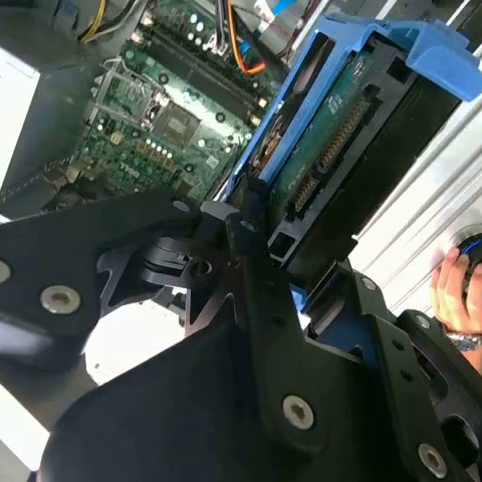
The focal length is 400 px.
Range to the square chip seen at (177,125)? Measure in centimeters. Leave out the unit. 46.6
How wide must the gripper open to fit around the square chip seen at (177,125)? Measure in centimeters. Leave out the unit. 4.2
